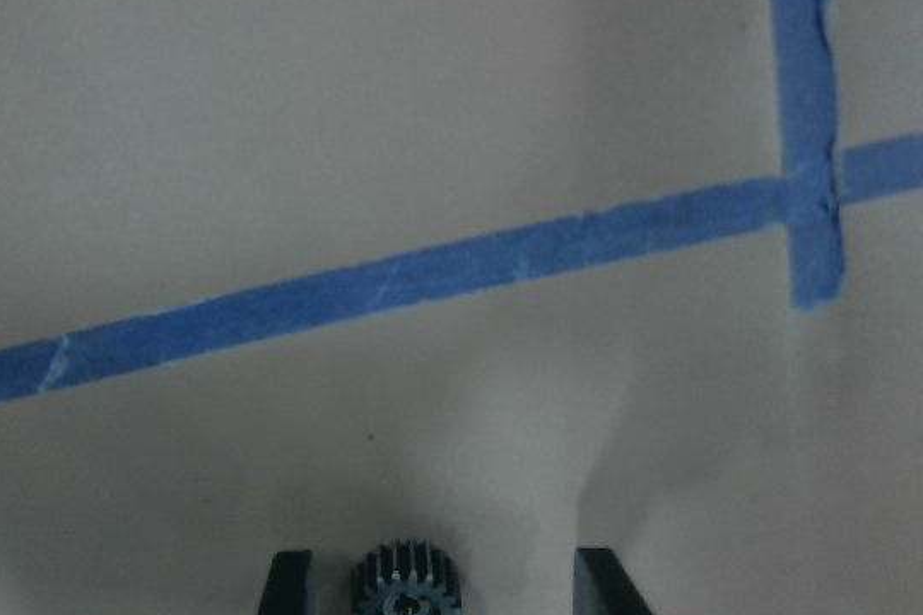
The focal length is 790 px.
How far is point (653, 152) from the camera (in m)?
0.14
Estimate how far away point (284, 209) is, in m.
0.14
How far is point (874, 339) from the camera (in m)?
0.15
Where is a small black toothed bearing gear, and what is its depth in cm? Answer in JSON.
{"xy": [407, 605], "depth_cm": 16.1}
